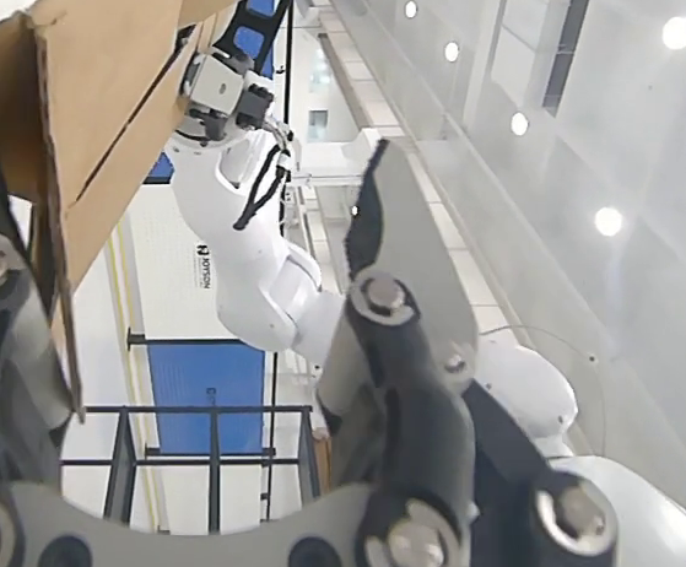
Which is farther away in this picture, the spot at pixel (x=360, y=513) or the spot at pixel (x=438, y=16)?
a) the spot at pixel (x=360, y=513)
b) the spot at pixel (x=438, y=16)
Answer: b)
Work out how far the spot at pixel (x=371, y=39) is from the camera's viewpoint.
a) 363 centimetres
b) 191 centimetres
c) 689 centimetres
Answer: c)
Need depth of the spot at pixel (x=328, y=108) from the camera.
a) 657 centimetres
b) 459 centimetres
Answer: a)
Determine whether the spot at pixel (x=190, y=360) is positioned at a distance of less than 300 centimetres from the camera.
a) No
b) Yes
Answer: a)
Estimate the camera's range to the spot at pixel (x=627, y=43).
a) 1409 centimetres
b) 748 centimetres
c) 211 centimetres
d) 397 centimetres
Answer: d)
I'm wondering how far the spot at pixel (x=190, y=360) is from the spot at pixel (x=438, y=16).
a) 433 centimetres
b) 198 centimetres
Answer: a)
What's the depth of the spot at pixel (x=118, y=260) in this frame?
a) 213 centimetres
b) 634 centimetres
c) 368 centimetres
d) 1095 centimetres
Answer: c)
